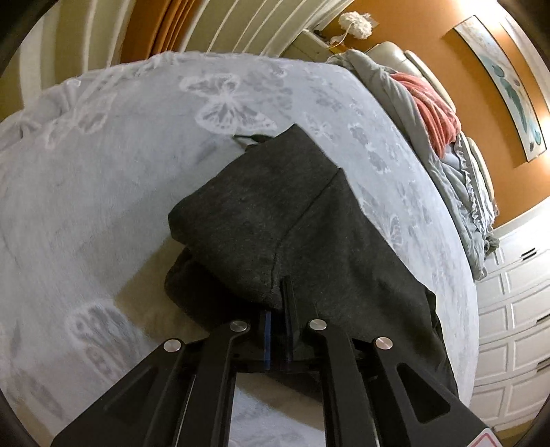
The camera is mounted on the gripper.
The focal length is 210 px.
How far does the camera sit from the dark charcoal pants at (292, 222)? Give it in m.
0.125
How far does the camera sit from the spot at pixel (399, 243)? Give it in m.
0.277
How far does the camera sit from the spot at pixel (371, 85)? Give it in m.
0.767
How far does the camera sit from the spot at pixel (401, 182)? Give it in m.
0.407
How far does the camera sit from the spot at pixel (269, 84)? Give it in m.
0.238
